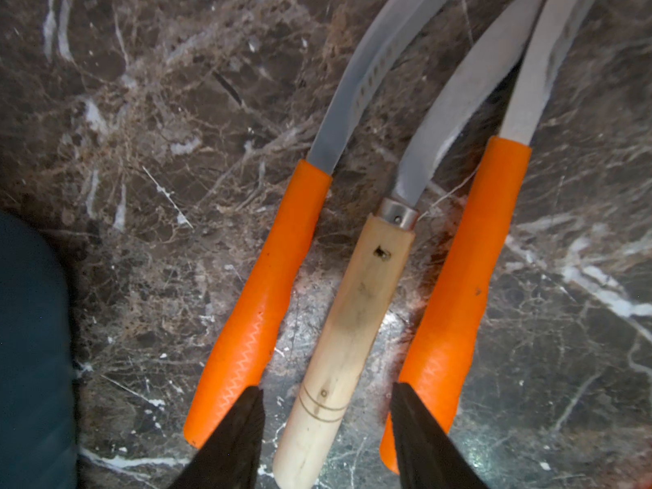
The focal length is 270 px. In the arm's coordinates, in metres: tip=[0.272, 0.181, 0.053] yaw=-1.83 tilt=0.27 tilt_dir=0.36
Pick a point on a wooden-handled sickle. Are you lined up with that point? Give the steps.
Wooden-handled sickle: at (360, 304)
Where the gripper would land: (337, 360)
Offset right in the image ≈ 0.008 m
Offset up in the image ≈ 0.024 m
Image right, in the arm's axes = (cos(yaw), sin(yaw)) = (cos(-1.83), sin(-1.83)) = (-0.256, -0.967)
Image up, in the arm's axes = (-sin(yaw), cos(yaw)) = (0.967, -0.256)
Move = offset right · image right + offset up · image up = 0.008 · (-0.256, -0.967) + 0.024 · (0.967, -0.256) = (0.021, -0.014) m
Goal = tip + move = (0.272, 0.181) + (0.021, -0.014) = (0.293, 0.167) m
Distance to move = √(0.021² + (-0.014)²) = 0.025 m
Lined up (within 0.02 m)? 0.025 ≥ 0.02, so no
